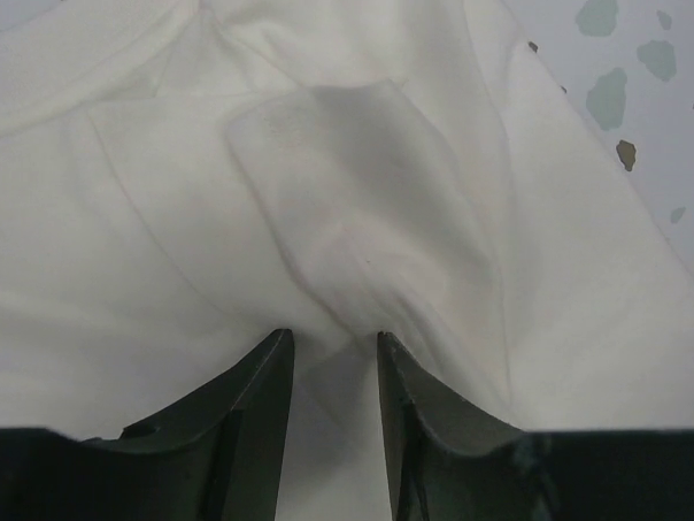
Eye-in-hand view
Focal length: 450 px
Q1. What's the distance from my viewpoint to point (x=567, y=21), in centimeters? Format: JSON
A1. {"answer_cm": 16.7}

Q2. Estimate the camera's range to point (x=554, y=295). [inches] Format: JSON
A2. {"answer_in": 6.8}

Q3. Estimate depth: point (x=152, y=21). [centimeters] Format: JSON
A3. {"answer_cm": 14.2}

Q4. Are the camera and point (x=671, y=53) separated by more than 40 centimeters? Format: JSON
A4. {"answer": false}

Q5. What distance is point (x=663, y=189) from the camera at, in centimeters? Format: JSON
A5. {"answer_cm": 17.9}

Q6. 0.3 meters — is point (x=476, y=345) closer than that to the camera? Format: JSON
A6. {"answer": true}

